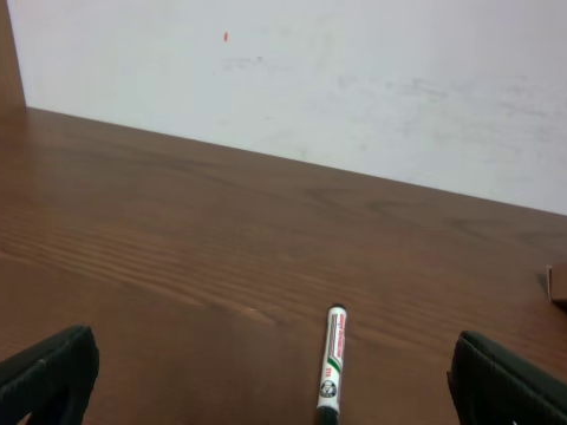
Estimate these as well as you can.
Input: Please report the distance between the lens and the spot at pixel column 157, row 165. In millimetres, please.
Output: 569 millimetres
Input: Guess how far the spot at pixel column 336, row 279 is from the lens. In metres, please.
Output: 0.391 metres
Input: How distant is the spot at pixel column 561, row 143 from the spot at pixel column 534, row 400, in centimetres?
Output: 59.8 centimetres
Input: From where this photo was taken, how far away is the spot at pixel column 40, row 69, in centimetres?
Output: 67.5 centimetres
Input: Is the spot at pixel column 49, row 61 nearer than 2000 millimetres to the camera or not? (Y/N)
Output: Y
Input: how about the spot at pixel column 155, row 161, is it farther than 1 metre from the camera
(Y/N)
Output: N
